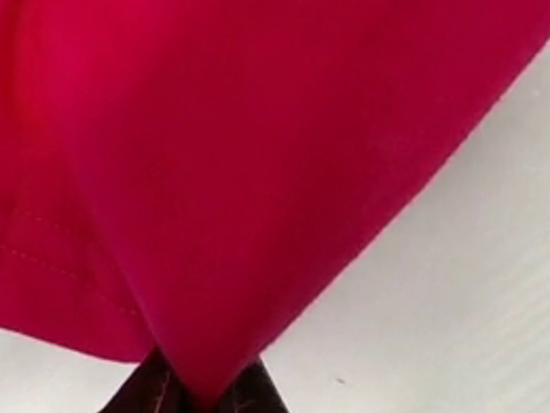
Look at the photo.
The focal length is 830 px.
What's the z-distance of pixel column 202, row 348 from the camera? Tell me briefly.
The camera is separated from pixel column 202, row 348 by 5.2 inches.
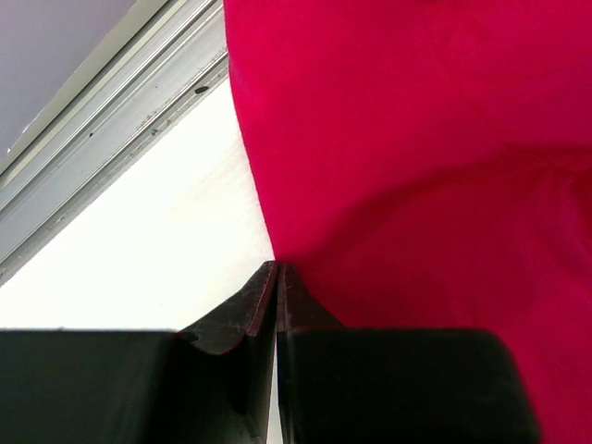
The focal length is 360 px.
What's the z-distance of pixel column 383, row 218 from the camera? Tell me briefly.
The camera is separated from pixel column 383, row 218 by 5.2 inches.
